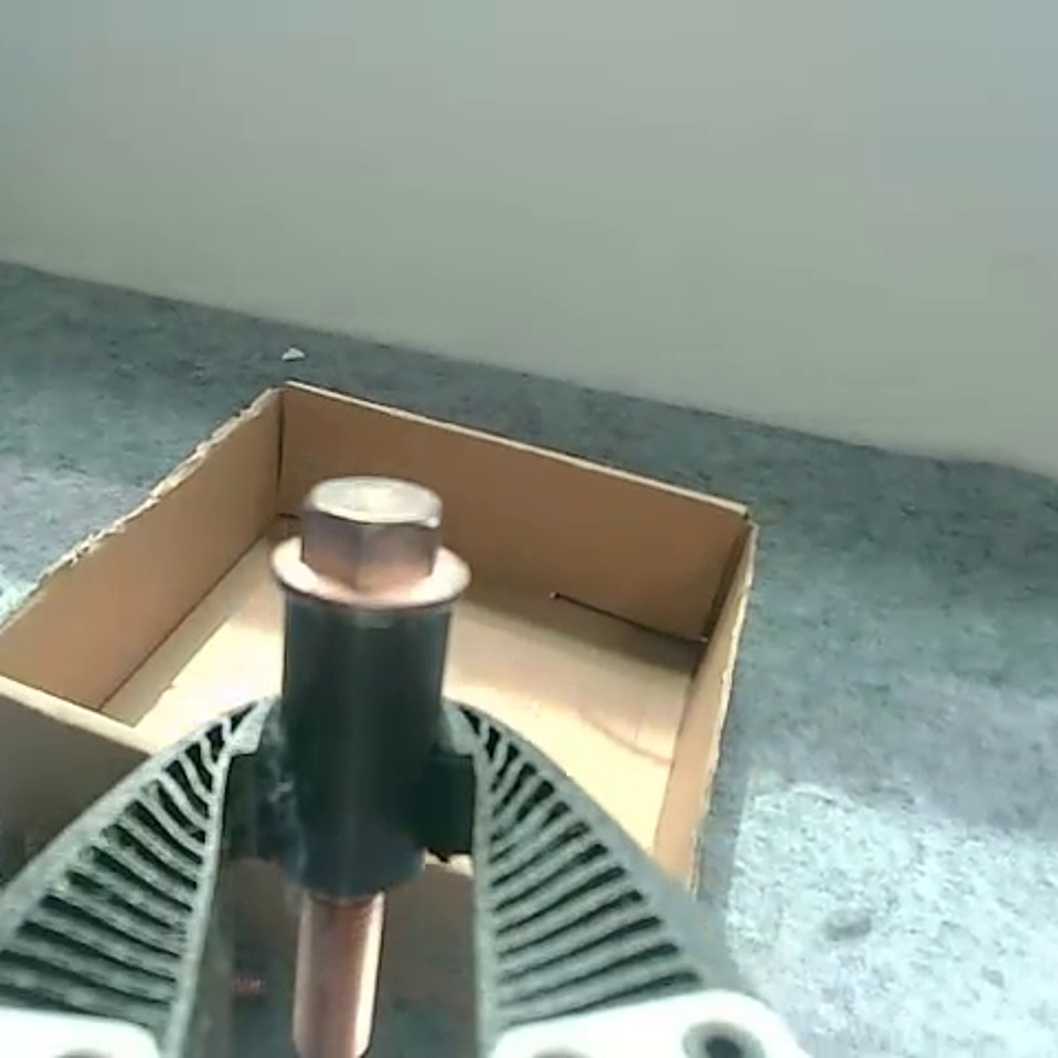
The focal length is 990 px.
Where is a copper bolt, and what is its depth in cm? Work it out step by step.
Position in the image: (338, 935)
Endpoints: (296, 973), (375, 978)
Apparent size = √((375 − 296)² + (978 − 973)²) = 79 px
Physical size ≈ 1.0 cm
Distance = focal length × physical size ÷ apparent size = 990 × 1.0 ÷ 79 = 12.5 cm
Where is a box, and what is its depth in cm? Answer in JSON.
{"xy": [598, 618], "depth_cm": 32.1}
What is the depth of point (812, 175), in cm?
39.1
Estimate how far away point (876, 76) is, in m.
0.367
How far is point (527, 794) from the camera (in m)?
0.105
